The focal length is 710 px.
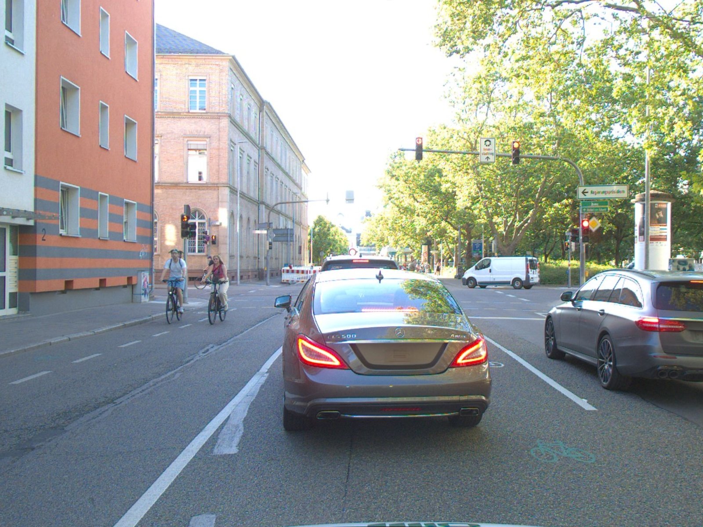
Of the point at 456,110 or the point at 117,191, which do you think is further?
the point at 456,110

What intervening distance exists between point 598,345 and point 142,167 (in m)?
20.7

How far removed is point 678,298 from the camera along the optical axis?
7.83 meters

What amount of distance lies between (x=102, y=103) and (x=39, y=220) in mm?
5702

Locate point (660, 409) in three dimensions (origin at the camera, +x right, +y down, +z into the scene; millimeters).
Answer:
(3356, 1512, 7562)

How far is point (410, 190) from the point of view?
70974mm

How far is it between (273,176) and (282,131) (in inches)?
261

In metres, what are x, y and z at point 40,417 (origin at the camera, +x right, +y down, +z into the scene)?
(-3.17, 1.50, 7.42)

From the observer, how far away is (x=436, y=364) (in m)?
5.78

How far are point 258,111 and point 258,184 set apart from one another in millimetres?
5414

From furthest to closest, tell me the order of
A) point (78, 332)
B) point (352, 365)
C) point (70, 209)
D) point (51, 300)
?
point (70, 209) → point (51, 300) → point (78, 332) → point (352, 365)

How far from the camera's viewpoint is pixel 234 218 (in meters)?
47.0

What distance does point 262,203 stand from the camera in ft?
187

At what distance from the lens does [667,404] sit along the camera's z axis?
7845mm

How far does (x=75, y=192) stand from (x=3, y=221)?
4.34 metres

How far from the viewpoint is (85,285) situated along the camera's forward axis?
69.8 ft

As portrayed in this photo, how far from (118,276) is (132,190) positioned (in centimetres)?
313

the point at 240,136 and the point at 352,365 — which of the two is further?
the point at 240,136

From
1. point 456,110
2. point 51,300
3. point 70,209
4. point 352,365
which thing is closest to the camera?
point 352,365

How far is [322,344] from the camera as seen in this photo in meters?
5.66

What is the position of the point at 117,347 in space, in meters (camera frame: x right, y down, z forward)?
(-4.33, 1.47, 13.37)

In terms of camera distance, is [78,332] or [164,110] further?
[164,110]

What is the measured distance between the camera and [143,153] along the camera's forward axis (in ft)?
86.6
